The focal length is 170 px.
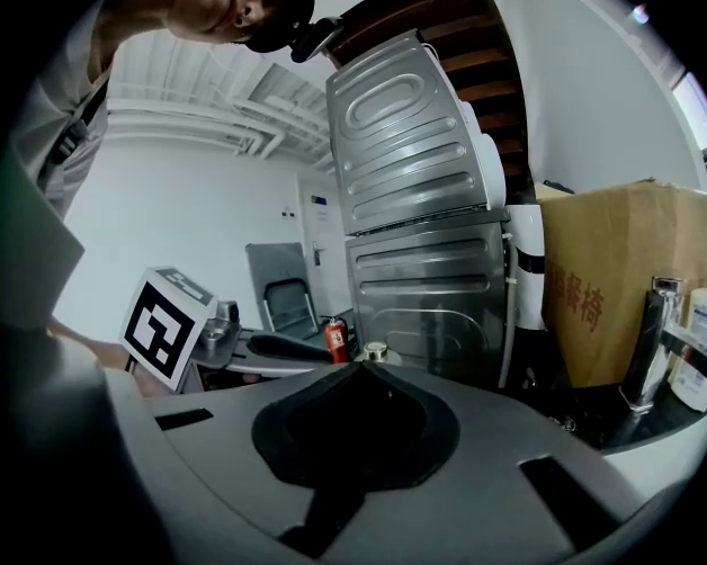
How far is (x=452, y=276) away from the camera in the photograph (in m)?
0.417

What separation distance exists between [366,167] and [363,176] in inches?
1.27

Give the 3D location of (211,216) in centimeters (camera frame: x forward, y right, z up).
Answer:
(128.6, -135.3, 61.6)

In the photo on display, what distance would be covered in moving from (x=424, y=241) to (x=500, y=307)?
27.1 cm

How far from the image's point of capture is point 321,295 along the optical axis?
230.8 cm

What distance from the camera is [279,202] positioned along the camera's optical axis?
6.095 feet

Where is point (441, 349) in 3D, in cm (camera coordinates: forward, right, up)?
(46.3, 26.8, -20.6)

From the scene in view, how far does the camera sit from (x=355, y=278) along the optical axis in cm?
61.6

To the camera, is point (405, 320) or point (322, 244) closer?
point (405, 320)

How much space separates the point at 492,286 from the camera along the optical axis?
358 millimetres

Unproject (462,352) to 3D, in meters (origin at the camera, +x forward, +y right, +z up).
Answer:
(0.428, 0.318, -0.209)

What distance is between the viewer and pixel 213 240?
1.310 meters

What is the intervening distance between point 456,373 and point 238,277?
5.976ft

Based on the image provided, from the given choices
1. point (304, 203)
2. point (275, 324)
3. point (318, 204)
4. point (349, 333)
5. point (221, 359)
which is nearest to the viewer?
point (221, 359)

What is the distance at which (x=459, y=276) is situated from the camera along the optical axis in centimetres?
40.4

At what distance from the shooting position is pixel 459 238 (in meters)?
0.386

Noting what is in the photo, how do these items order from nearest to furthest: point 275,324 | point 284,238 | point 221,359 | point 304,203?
1. point 221,359
2. point 275,324
3. point 284,238
4. point 304,203

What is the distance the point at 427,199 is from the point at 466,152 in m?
0.169

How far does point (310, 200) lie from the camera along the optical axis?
2207mm

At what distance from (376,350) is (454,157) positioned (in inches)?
19.59

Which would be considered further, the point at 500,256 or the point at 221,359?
the point at 500,256

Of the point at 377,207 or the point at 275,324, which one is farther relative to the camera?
the point at 275,324

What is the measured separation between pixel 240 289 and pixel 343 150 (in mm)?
1554
